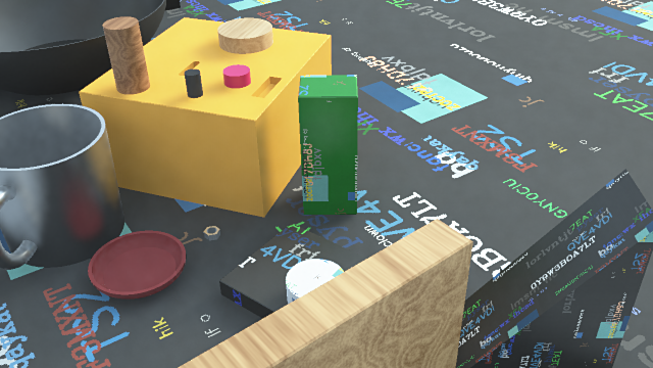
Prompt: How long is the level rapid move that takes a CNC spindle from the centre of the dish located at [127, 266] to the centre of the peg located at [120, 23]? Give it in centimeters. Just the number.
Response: 11.0

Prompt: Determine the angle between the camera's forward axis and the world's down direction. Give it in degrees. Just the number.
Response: 55

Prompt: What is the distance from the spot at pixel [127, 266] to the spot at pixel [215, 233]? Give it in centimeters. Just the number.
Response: 6.2

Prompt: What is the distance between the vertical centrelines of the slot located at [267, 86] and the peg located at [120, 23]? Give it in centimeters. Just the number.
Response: 9.6

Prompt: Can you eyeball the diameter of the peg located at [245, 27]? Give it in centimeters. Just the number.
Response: 4.4

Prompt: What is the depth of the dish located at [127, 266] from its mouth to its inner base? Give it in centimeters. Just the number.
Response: 0.8

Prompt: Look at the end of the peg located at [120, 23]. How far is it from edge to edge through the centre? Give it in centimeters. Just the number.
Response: 2.3

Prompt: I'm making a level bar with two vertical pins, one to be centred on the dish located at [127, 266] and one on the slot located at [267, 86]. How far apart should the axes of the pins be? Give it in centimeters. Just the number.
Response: 13.3

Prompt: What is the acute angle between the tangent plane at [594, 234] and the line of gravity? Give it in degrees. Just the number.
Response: 38

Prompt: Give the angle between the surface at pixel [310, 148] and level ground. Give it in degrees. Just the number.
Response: 90

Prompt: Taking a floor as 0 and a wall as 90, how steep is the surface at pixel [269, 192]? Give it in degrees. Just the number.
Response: 90

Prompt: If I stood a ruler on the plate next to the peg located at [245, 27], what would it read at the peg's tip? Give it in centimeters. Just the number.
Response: 1.3

